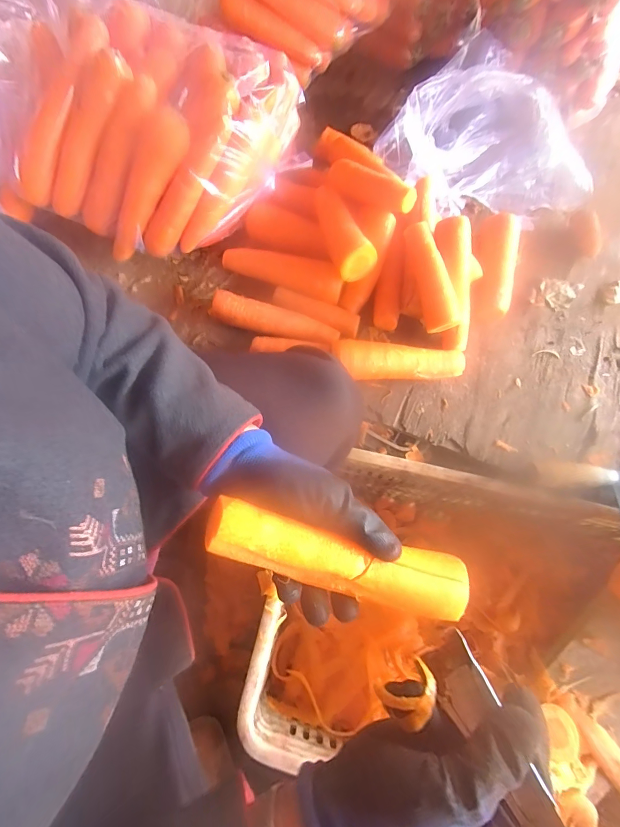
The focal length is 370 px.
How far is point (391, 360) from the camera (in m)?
0.484
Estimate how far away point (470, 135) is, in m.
0.515
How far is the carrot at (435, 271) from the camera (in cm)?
49.8
